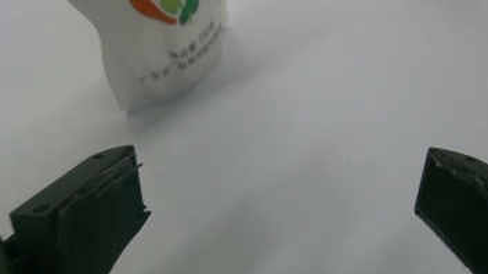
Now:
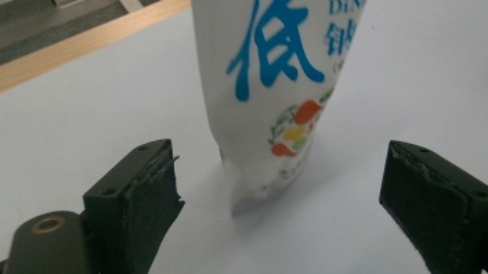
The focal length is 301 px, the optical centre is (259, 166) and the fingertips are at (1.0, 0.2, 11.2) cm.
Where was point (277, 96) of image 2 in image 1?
out of view
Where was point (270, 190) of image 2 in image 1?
[166, 82]
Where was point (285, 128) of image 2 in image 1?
out of view
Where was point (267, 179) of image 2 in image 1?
[154, 62]
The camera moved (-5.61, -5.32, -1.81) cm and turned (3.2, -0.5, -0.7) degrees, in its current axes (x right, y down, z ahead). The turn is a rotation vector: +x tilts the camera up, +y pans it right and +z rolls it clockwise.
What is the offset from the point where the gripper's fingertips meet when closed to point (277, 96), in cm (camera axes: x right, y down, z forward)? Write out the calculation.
In image 1: out of view, so can't triangulate
Depth ≈ 11.9 cm
Right of the camera = (x − centre x) × depth ÷ focal length = (277 − 259) × 11.9 ÷ 301 = 0.7 cm
Down from the camera = (y − centre y) × depth ÷ focal length = (96 − 166) × 11.9 ÷ 301 = -2.8 cm
From the fingertips = (right, down, depth) − fingertips = (0.7, -2.8, 11.9) − (1.0, 0.2, 11.2) = (-0.3, -3.0, 0.7) cm
Between the fingers? no
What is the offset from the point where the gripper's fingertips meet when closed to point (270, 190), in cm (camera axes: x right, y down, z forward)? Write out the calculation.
In image 1: (166, 82)
Lens distortion: small
Without the rotation = (166, 82) rotated by (-3.2, 0.5, 0.7) degrees = (171, 99)
Shift in x = 171 − 270 = -99 px
Pixels from centre = 171 − 259 = -88 px
Depth = (focal length × move right − pixels from centre × move ahead) ÷ shift = (301 × (-5.61) − (-88) × (-1.81)) ÷ (-99) = (-1688.61 − 159.28) ÷ (-99) = -1847.89 ÷ (-99) = 18.7 cm
Right of the camera = (x − centre x) × depth ÷ focal length = (270 − 259) × 18.7 ÷ 301 = 0.7 cm
Down from the camera = (y − centre y) × depth ÷ focal length = (190 − 166) × 18.7 ÷ 301 = 1.5 cm
From the fingertips = (right, down, depth) − fingertips = (0.7, 1.5, 18.7) − (1.0, 0.2, 11.2) = (-0.3, 1.3, 7.5) cm
Between the fingers? no
